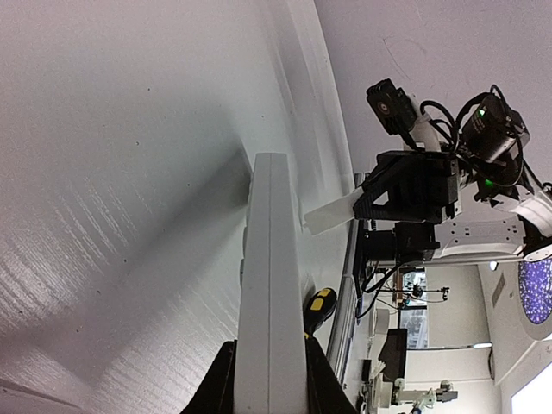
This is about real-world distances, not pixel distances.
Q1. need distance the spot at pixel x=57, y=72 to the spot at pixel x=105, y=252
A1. Approximately 6.1cm

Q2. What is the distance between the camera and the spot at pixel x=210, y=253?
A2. Approximately 14.2cm

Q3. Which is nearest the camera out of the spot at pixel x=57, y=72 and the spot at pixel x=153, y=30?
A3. The spot at pixel x=57, y=72

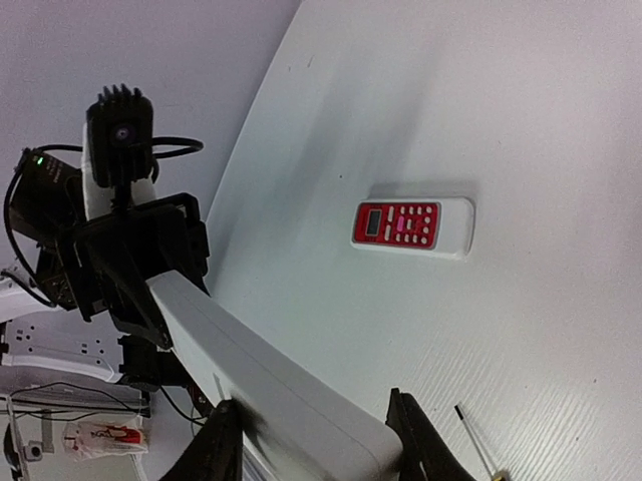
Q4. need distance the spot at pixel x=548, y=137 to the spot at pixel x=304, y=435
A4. Approximately 29.9cm

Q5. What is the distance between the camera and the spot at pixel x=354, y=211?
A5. Approximately 39.5cm

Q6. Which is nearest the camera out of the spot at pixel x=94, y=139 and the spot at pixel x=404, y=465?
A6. The spot at pixel x=404, y=465

